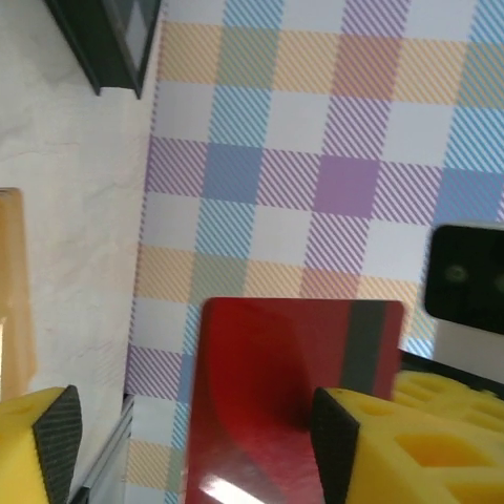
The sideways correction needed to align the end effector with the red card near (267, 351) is 1.5 centimetres right.
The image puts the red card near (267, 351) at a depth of 8.7 centimetres.
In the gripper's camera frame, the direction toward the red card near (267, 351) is up.
